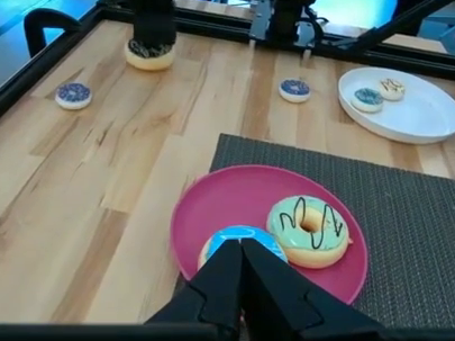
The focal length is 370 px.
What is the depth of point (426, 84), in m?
0.623
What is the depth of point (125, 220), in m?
0.391
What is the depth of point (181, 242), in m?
0.358
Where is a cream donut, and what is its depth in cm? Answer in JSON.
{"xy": [308, 227], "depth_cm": 37.6}
